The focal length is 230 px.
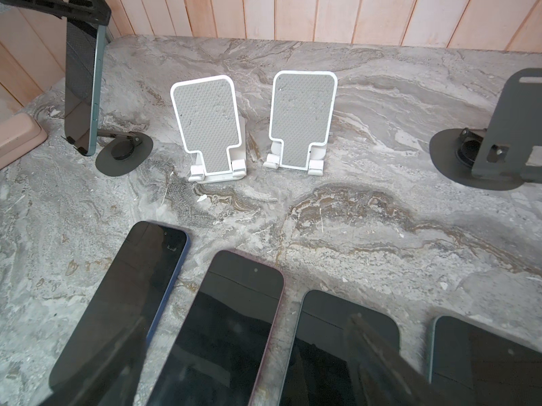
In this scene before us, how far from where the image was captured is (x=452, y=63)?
36.9 cm

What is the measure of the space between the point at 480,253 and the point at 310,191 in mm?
151

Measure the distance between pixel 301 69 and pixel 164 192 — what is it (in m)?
0.300

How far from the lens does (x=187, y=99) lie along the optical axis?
0.719 feet

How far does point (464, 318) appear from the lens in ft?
0.637

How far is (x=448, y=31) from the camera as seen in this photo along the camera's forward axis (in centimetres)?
38.0

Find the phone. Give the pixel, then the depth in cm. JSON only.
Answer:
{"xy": [79, 88], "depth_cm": 23.5}

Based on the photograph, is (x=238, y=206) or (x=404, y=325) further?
(x=238, y=206)

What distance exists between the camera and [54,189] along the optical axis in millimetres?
284

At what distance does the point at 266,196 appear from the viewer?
26.0 centimetres

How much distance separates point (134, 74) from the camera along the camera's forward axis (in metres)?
0.435

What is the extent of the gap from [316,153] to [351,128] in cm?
7.5

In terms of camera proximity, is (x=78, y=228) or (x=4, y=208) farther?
(x=4, y=208)

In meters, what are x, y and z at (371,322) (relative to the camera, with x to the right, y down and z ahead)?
(0.073, 0.084, 0.182)

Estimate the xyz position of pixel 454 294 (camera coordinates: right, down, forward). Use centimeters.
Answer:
(14.4, 6.8, 20.2)

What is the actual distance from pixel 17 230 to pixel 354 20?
22.96 inches

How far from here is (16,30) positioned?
418mm

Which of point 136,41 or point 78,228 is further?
point 136,41
